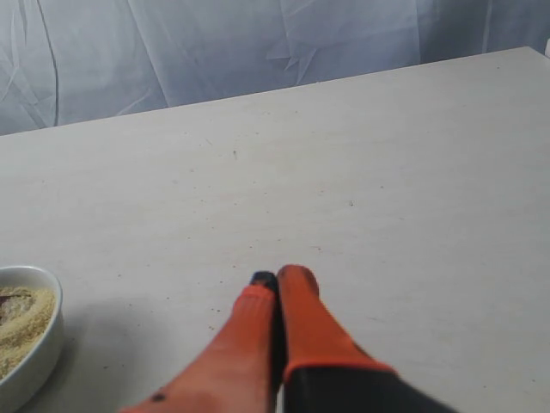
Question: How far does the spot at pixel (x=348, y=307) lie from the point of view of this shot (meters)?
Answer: 0.315 meters

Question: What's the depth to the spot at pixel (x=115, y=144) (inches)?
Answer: 23.3 inches

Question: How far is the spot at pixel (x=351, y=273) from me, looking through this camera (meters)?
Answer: 0.341 meters

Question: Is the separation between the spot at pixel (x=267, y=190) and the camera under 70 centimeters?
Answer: yep

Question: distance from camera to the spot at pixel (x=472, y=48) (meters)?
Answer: 0.709 meters

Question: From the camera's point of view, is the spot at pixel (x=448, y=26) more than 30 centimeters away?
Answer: yep

